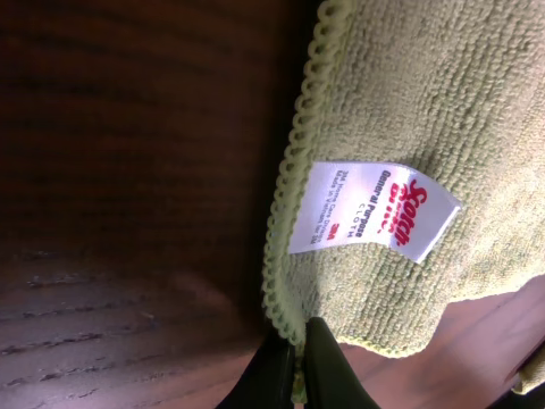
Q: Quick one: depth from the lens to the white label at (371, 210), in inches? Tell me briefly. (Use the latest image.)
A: Somewhere near 3.4 inches.
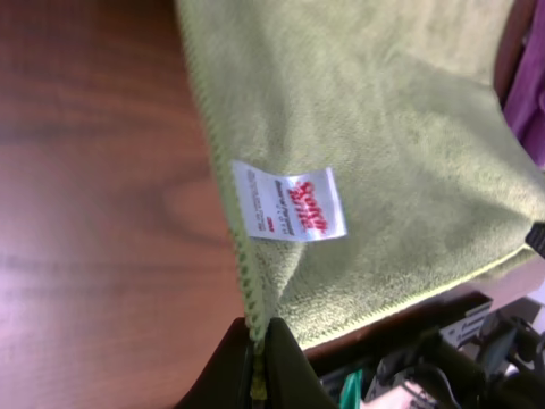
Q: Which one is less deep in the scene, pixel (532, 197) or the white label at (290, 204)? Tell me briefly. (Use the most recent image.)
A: Looks like the white label at (290, 204).
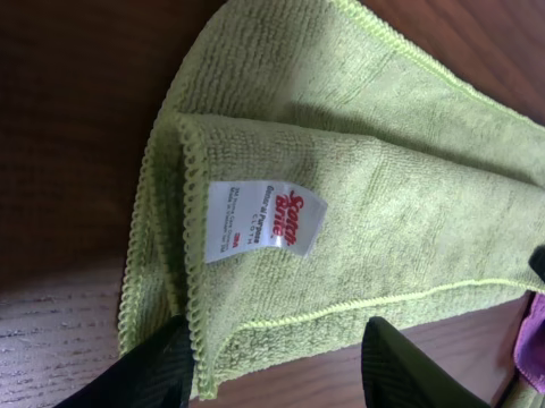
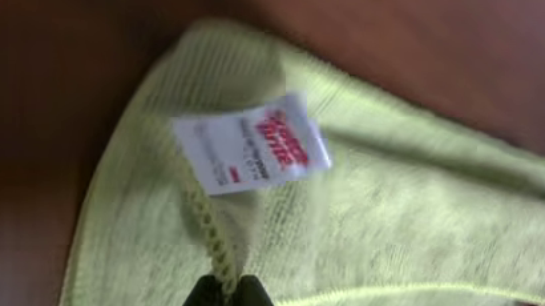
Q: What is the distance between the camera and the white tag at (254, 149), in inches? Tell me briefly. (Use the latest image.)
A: Maybe 5.3 inches.
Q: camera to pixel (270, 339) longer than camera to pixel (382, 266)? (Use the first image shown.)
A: No
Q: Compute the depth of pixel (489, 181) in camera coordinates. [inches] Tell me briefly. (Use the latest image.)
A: Roughly 10.9 inches.
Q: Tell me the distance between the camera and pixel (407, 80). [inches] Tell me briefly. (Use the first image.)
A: Close to 2.8 inches.
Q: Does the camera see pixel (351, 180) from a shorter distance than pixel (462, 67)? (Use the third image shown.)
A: Yes
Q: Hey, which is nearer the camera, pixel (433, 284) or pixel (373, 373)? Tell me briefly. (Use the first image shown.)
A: That's pixel (433, 284).
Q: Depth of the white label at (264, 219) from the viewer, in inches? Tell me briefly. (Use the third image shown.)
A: Maybe 4.2 inches.
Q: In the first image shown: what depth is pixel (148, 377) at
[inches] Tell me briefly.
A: It's about 3.1 inches away.
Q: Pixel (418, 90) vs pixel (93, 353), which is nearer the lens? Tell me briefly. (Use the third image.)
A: That's pixel (93, 353).
